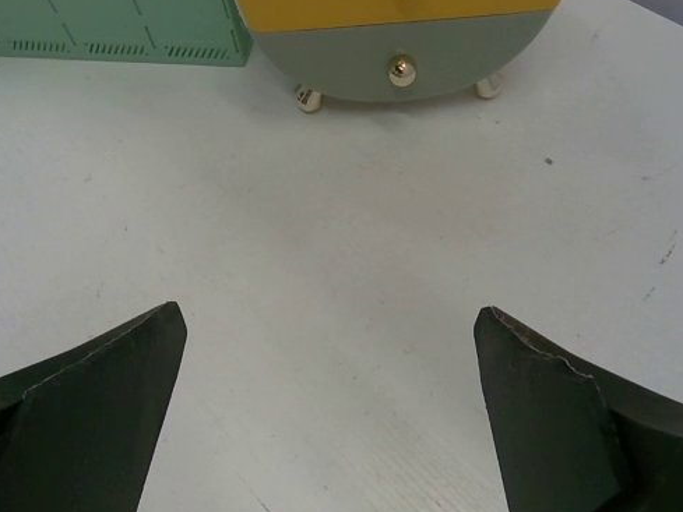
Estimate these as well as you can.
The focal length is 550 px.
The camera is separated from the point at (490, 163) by forty-three centimetres.
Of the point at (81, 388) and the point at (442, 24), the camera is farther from the point at (442, 24).
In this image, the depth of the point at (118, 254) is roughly forty-one centimetres.
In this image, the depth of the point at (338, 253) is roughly forty centimetres.
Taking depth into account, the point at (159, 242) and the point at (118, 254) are three centimetres apart.
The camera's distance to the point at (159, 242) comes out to forty-two centimetres.
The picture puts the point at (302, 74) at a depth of forty-two centimetres.
